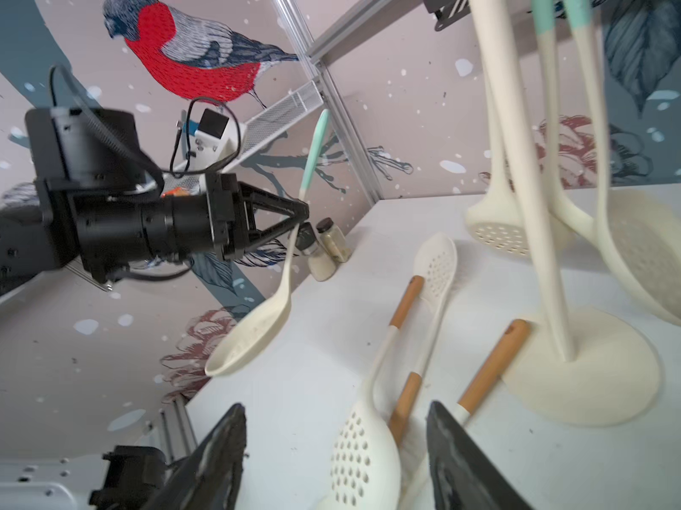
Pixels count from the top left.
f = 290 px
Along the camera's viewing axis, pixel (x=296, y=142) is 0.768 m out.
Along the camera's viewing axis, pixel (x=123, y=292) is 0.566 m out.
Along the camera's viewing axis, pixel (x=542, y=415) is 0.299 m out.
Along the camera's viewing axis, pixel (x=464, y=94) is 0.593 m out.
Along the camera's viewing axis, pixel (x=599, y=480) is 0.248 m out.
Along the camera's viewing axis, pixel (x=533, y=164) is 0.220 m out.
